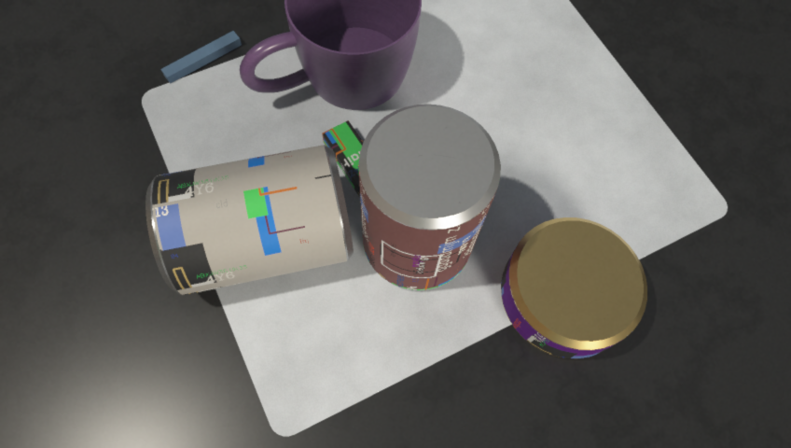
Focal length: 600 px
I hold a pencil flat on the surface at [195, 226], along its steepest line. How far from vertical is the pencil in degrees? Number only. 67
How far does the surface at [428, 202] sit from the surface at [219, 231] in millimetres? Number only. 120
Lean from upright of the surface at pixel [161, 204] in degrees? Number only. 87
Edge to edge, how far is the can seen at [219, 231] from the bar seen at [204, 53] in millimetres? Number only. 108
